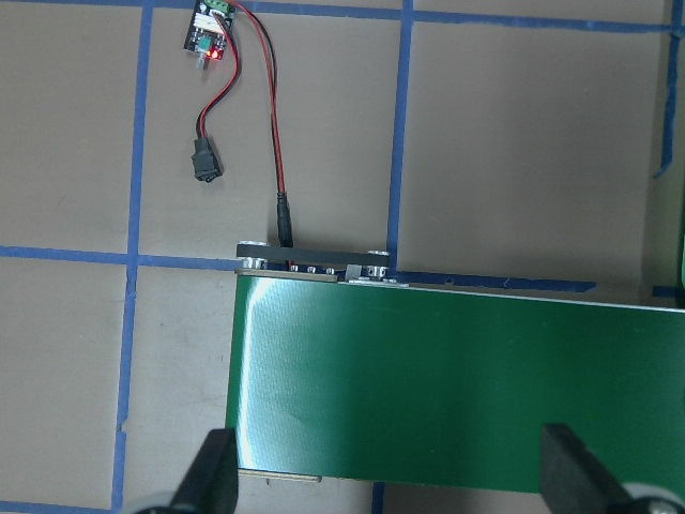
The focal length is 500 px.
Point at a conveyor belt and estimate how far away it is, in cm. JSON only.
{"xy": [460, 397], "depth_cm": 37.7}
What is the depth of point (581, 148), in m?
0.454
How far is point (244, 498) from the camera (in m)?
0.460
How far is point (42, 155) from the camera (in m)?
0.461
